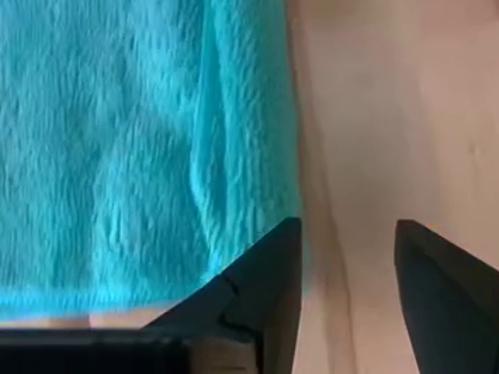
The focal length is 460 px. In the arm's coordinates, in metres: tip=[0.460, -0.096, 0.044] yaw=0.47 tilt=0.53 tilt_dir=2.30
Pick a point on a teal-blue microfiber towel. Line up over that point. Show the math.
Teal-blue microfiber towel: pixel (79, 108)
Going straight down, the gripper lands at: (366, 240)
Error right in the image ≈ -0.108 m
Error up in the image ≈ 0.050 m
Image right, in the arm's axes = (cos(yaw), sin(yaw)) = (cos(0.47), sin(0.47)) = (0.892, 0.453)
Image up, in the arm's axes = (-sin(yaw), cos(yaw)) = (-0.453, 0.892)
Move = error right · image right + error up · image up = -0.108 · (0.892, 0.453) + 0.050 · (-0.453, 0.892) = (-0.119, -0.004) m
New position = tip + move = (0.460, -0.096) + (-0.119, -0.004) = (0.341, -0.100) m
Length of the move = √((-0.119)² + (-0.004)²) = 0.119 m
Lined up before the move (within 0.02 m)? 0.119 ≥ 0.02, so no
